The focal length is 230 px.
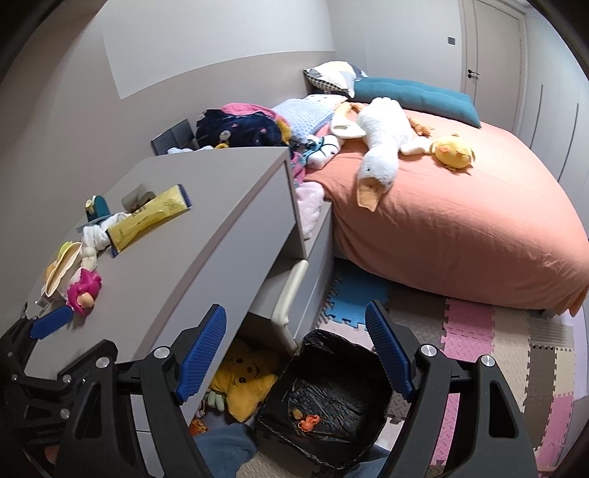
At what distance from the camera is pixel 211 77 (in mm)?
664

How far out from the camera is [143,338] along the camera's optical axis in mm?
171

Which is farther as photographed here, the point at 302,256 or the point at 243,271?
the point at 302,256

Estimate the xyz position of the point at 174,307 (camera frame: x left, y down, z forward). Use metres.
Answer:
(0.128, 0.063, 0.209)

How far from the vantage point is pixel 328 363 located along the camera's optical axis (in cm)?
71.4

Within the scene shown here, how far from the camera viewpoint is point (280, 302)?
0.536 meters

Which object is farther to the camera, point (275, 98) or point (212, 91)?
point (275, 98)

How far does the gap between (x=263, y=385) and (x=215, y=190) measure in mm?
696

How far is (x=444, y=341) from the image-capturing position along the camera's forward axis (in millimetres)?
743

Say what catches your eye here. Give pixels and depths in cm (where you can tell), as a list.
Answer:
- small orange scrap (308, 423): 62.0 cm
- pink doll (85, 291)
- grey desk (206, 221): 27.1 cm
- yellow plush (243, 382): 69.2 cm
- orange cover (460, 228): 62.2 cm
- plush goose (383, 154): 69.3 cm

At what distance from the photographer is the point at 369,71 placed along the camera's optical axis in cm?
195.3

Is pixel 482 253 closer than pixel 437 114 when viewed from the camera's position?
Yes

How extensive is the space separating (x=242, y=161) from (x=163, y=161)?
276mm

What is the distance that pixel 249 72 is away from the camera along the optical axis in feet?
2.793

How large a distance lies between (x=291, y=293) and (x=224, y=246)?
0.306 m

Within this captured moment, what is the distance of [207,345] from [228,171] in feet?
1.057

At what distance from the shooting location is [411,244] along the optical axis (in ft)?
2.432

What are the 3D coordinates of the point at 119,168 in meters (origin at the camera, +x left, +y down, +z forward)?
(0.510, -0.227, 0.473)
